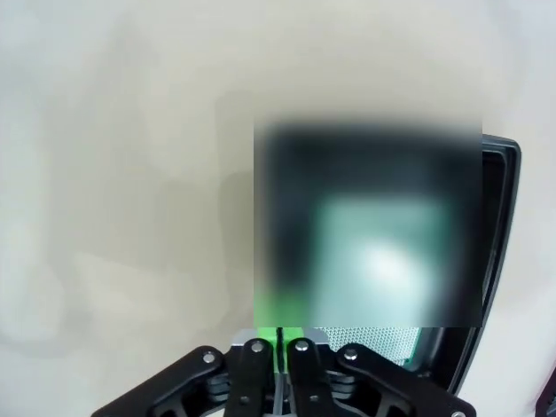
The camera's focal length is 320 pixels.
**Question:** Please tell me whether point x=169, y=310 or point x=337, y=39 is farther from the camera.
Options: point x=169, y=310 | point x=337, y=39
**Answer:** point x=169, y=310

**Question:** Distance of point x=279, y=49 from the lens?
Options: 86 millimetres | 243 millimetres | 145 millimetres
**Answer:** 145 millimetres

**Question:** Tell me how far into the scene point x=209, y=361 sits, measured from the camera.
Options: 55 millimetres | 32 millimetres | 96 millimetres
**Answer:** 96 millimetres

